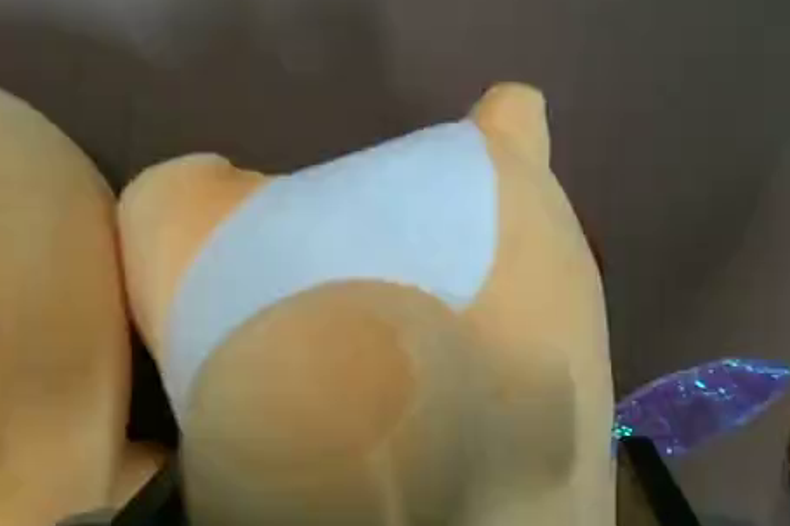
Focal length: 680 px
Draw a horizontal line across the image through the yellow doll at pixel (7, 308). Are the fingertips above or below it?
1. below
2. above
1
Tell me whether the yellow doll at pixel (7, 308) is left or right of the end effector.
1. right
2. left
2
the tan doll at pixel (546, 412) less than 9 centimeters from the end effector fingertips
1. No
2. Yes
2
